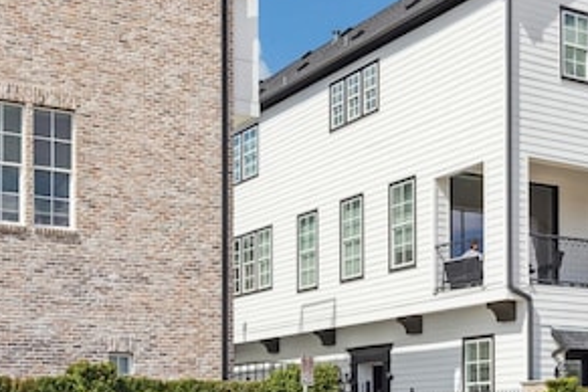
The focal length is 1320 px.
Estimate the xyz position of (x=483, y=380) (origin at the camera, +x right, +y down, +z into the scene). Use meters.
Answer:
(3.89, 3.80, 27.82)

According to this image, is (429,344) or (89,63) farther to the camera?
(429,344)

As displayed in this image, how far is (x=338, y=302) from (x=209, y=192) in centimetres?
969

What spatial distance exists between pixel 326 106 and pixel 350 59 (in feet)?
5.59

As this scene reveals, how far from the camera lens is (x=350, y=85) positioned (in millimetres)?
33129

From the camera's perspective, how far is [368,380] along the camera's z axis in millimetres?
32737

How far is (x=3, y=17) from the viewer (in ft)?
72.0

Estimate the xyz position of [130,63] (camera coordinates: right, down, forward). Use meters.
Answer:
(-2.91, -2.36, 23.35)

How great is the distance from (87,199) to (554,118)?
1045 cm

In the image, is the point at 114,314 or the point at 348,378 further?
the point at 348,378

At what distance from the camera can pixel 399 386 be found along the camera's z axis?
101 ft

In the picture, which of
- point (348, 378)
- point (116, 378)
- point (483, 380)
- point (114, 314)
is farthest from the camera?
point (348, 378)

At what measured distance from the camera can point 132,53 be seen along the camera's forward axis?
23395mm

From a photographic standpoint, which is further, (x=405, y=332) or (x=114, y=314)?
(x=405, y=332)

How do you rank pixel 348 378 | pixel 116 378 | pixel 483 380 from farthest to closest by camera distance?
pixel 348 378
pixel 483 380
pixel 116 378

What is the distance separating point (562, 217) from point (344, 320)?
5833 mm

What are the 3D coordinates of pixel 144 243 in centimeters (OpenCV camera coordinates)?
(-262, 84, 2312)

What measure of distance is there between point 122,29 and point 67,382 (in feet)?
23.6

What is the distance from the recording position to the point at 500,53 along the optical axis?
2727 cm

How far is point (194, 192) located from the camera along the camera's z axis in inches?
942

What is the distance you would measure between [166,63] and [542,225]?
35.1 ft

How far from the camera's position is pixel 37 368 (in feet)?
70.8

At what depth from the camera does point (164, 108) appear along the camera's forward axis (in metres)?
23.7
